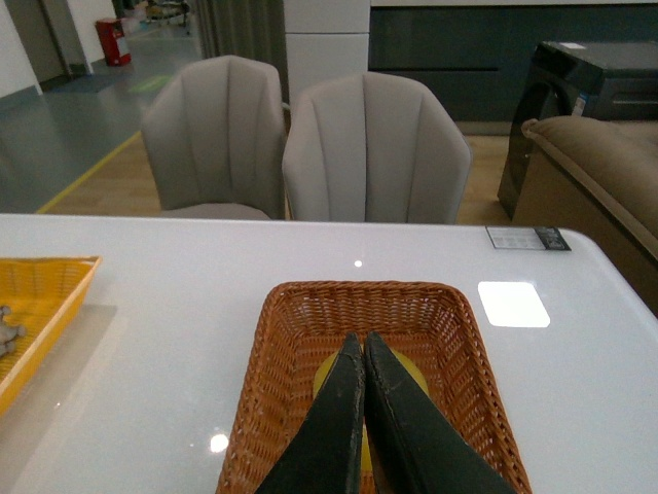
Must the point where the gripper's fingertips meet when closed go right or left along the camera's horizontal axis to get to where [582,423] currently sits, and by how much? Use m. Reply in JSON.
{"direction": "right", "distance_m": 0.269}

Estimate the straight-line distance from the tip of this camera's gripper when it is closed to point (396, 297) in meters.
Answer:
0.413

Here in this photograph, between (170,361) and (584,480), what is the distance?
469 mm

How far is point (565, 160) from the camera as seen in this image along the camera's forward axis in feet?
3.976

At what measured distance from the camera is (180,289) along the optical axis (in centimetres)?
61.8

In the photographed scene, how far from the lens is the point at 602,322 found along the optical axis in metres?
0.573

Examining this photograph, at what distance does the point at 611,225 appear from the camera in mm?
1048

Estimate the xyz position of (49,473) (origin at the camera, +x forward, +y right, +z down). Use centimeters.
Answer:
(40.2, -27.7, 22.0)

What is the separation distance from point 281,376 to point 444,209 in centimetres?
75.4

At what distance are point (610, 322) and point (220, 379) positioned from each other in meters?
0.537

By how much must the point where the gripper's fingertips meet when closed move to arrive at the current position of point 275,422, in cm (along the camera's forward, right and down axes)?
(30.2, -6.1, 14.6)

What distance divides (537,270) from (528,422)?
30.6 cm

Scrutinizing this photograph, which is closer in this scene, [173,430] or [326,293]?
[173,430]

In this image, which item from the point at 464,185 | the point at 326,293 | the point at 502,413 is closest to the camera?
the point at 502,413

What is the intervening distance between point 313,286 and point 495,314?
0.262 meters

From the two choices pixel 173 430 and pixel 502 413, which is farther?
pixel 173 430

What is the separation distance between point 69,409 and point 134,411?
0.243 feet

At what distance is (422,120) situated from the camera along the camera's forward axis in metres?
1.043

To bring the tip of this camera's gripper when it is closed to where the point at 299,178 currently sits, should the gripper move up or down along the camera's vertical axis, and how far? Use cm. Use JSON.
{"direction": "up", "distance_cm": 19.9}

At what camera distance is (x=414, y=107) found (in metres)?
1.043

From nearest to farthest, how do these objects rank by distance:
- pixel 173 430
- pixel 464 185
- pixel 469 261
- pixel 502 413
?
pixel 502 413, pixel 173 430, pixel 469 261, pixel 464 185

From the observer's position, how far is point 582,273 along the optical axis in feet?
2.179

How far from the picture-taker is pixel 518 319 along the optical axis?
1.851 feet

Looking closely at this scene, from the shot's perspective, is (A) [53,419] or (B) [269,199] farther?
(B) [269,199]

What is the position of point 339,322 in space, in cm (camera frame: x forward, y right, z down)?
(51.7, 1.3, 8.9)

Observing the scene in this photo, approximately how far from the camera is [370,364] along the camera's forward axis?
0.279 ft

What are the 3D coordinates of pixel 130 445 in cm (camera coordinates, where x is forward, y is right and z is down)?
(42.5, -20.9, 20.3)
